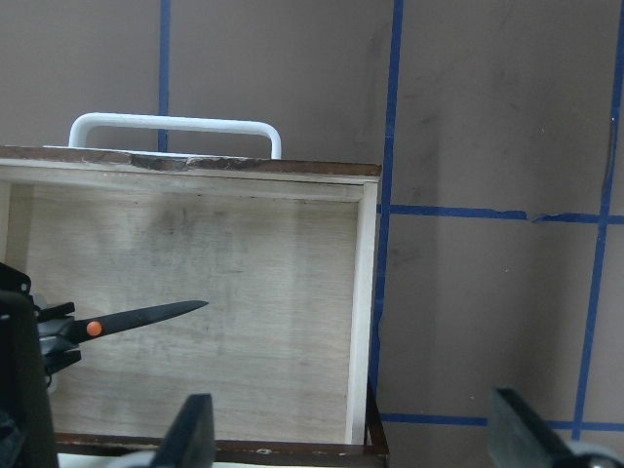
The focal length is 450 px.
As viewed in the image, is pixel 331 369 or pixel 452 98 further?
pixel 452 98

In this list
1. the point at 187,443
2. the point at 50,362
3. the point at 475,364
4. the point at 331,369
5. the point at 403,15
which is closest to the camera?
the point at 187,443

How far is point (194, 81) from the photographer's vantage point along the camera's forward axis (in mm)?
475

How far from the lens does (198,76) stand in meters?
0.475

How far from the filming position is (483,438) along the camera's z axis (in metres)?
0.513

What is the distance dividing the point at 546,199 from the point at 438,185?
118mm

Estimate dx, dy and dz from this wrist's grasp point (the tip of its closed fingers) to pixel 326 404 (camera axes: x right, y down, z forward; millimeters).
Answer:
(-4, 83, 214)

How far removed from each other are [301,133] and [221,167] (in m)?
0.181

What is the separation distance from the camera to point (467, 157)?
481 millimetres

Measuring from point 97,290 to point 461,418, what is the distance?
40.6cm

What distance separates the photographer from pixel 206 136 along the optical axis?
1.580ft

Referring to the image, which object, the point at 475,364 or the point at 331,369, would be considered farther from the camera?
the point at 475,364

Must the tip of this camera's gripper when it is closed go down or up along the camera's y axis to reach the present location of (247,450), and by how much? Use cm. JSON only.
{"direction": "down", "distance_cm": 9.0}

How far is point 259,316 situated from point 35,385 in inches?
8.42

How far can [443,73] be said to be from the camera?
472 mm

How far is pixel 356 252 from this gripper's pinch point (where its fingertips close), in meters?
0.219

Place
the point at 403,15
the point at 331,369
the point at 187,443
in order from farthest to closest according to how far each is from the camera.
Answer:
the point at 403,15, the point at 331,369, the point at 187,443

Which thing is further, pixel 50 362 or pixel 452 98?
pixel 452 98

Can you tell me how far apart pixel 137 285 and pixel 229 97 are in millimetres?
220

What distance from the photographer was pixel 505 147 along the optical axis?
47.9 cm

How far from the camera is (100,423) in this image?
0.375m

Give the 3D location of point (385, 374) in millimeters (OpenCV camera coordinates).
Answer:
(76, 162, 506)

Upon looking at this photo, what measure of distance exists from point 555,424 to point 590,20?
1.450 feet

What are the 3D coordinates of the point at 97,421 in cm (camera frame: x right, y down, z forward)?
(-18.4, 15.9, 37.5)

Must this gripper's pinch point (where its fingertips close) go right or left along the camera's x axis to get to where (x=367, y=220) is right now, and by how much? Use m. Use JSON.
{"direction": "right", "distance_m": 0.026}

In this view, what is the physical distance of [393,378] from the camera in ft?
1.663

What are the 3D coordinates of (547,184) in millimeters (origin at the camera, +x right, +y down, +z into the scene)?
(246, -50, 483)
